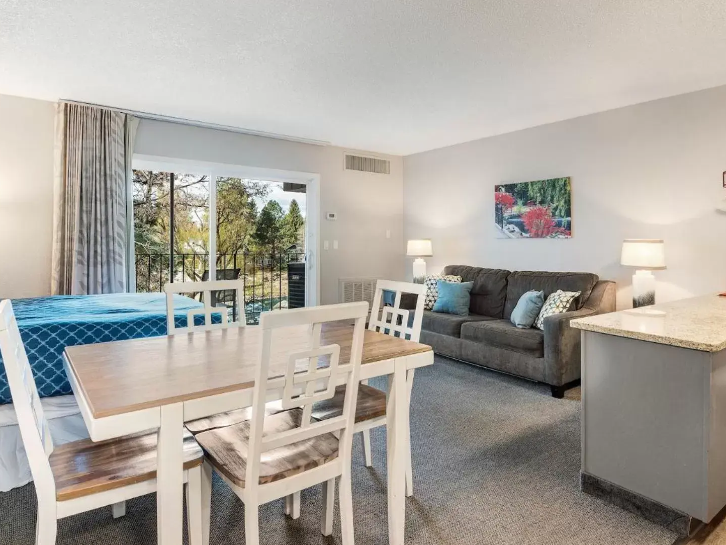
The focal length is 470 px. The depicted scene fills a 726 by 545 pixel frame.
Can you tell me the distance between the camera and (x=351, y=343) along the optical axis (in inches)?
81.8

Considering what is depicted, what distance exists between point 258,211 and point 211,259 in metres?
0.87

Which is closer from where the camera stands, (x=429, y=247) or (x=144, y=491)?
(x=144, y=491)

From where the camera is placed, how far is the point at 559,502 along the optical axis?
2.08 meters

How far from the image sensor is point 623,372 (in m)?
1.98

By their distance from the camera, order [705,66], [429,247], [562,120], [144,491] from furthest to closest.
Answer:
[429,247] > [562,120] > [705,66] > [144,491]

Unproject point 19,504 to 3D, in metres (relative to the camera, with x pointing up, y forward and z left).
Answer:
(-1.04, 2.13, 1.53)

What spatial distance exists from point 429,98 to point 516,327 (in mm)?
2117

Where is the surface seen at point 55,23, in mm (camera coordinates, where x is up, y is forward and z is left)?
(1431, 2759, 1767)

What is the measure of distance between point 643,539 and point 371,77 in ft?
10.5

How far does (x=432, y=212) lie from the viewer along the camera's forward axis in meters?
6.14

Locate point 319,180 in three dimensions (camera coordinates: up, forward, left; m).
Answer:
(1.14, 5.81, 0.53)

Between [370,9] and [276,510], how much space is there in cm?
253

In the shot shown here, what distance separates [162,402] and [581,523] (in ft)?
5.74

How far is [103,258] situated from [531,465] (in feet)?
13.1

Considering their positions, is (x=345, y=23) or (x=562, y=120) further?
(x=562, y=120)

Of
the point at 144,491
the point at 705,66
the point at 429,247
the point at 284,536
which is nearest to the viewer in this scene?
the point at 144,491

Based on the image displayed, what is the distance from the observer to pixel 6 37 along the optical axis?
2.97m

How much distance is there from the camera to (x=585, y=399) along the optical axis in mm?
2155

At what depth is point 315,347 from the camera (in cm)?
144

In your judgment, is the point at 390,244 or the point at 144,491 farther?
the point at 390,244

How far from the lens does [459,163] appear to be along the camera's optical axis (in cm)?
571

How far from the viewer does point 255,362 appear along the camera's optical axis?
1.69m
